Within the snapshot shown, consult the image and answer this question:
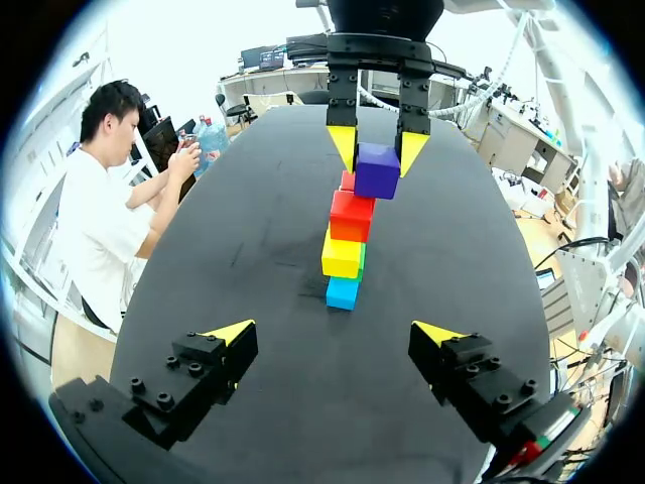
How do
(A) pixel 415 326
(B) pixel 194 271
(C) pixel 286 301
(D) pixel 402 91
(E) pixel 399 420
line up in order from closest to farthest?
(A) pixel 415 326
(D) pixel 402 91
(E) pixel 399 420
(C) pixel 286 301
(B) pixel 194 271

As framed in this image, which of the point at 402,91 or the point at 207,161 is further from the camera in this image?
the point at 207,161

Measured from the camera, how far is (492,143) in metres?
1.386

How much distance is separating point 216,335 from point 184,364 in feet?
0.077

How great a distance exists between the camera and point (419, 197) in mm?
342

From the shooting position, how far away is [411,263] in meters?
0.266

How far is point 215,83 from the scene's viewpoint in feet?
5.805

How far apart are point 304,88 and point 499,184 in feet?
9.016

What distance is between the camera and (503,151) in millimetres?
1272

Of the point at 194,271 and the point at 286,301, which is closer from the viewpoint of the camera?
the point at 286,301

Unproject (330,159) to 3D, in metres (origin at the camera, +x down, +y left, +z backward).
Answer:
(-0.177, 0.005, -0.407)

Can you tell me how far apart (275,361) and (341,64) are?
0.904ft

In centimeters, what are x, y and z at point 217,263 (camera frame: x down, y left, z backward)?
(2.4, 16.2, -26.7)

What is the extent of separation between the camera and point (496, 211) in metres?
0.329

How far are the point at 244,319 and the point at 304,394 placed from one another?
0.361ft

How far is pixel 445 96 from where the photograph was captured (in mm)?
1945

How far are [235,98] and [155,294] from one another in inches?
123.73

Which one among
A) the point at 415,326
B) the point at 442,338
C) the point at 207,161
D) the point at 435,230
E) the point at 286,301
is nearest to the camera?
the point at 442,338

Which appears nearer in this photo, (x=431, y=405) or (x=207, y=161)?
(x=431, y=405)

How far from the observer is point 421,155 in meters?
0.427

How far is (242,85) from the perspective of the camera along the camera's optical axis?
2195 millimetres

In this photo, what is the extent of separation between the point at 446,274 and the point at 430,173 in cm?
23.3

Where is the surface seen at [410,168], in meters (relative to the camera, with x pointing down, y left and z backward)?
(-0.159, -0.160, -0.392)
